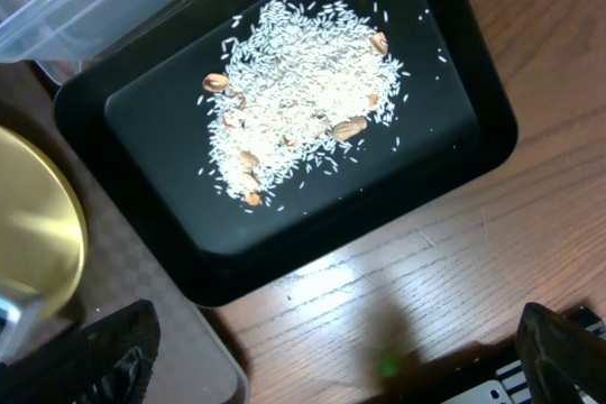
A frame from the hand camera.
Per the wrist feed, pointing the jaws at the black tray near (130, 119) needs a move up.
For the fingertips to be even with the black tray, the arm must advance 20.4cm.
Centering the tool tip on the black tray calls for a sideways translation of 15.6cm to the left.
